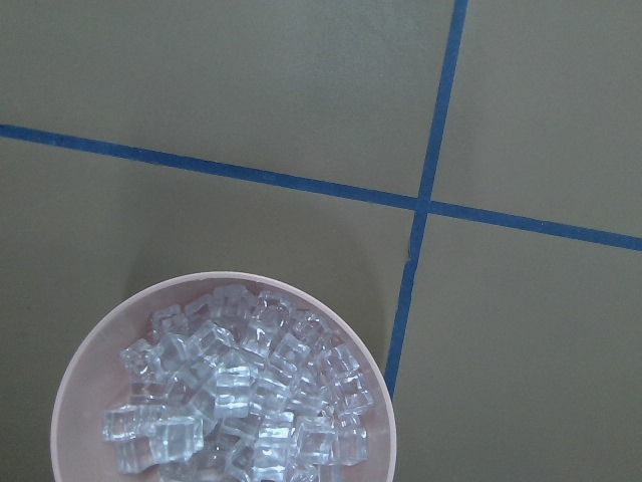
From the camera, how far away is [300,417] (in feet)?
1.020

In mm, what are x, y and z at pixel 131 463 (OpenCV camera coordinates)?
(-128, 150, 311)

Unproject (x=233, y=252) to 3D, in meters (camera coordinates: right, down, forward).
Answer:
(-0.070, 0.010, 0.363)

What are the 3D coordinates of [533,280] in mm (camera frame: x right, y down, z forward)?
(165, 32, 363)

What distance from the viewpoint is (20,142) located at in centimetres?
36.1

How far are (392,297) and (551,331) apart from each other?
0.418 ft

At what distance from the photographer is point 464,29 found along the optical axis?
0.357 m

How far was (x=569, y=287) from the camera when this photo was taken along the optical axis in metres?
0.363

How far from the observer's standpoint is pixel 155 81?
35.9 cm

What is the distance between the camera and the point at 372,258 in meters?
0.362

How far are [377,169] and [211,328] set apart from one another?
171mm

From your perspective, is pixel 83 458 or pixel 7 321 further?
pixel 7 321

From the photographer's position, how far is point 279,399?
1.017 feet

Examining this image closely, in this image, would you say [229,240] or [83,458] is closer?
[83,458]

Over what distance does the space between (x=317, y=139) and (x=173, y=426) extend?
226mm

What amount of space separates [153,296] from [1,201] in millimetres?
184

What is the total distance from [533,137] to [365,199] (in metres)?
0.138

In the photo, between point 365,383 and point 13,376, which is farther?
point 13,376

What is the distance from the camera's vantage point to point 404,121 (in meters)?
0.359

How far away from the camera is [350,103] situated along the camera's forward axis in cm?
35.9

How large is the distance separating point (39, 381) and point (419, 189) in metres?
0.335
